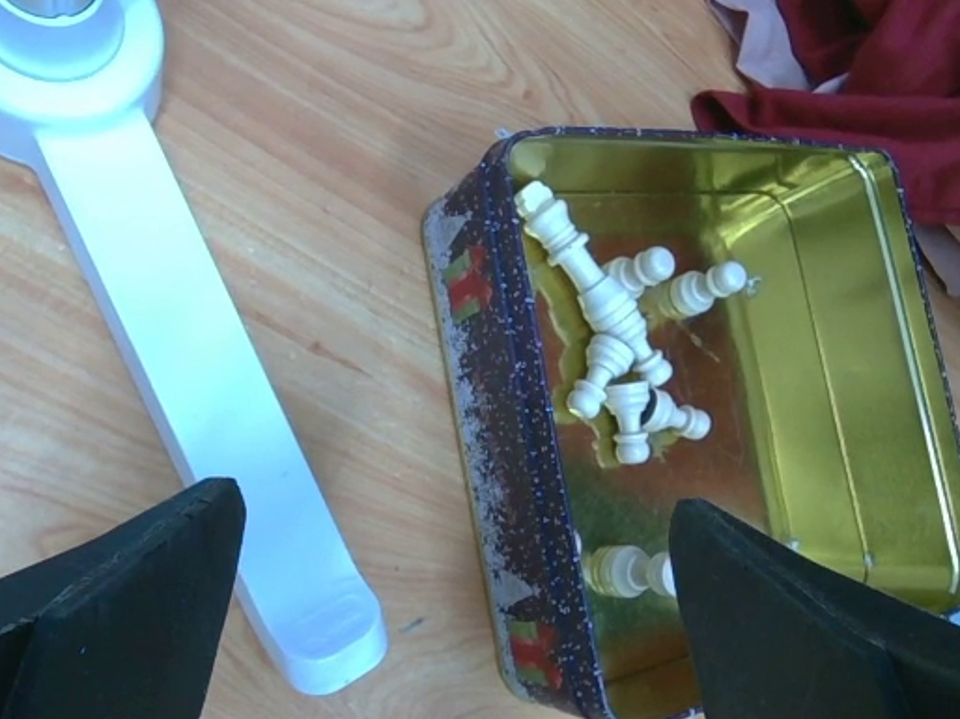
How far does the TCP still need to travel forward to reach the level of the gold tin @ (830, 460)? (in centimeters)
11.0
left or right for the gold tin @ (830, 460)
right
